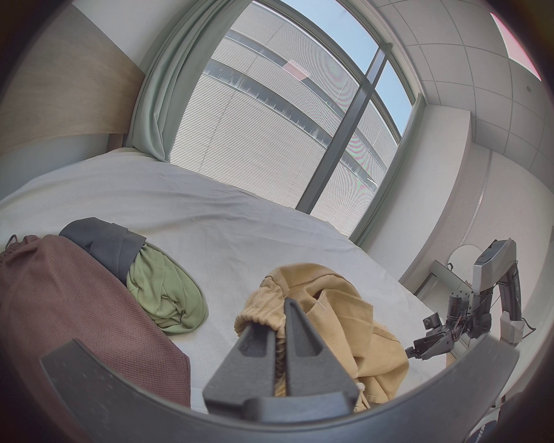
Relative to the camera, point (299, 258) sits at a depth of 0.519 meters.
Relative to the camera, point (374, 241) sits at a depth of 1.847 meters.
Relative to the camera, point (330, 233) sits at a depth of 1.177 meters.
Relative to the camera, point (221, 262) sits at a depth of 0.313 meters.
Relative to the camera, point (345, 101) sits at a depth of 1.214 meters.
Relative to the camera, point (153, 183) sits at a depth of 0.447 meters.
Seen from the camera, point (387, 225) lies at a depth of 1.751 meters.
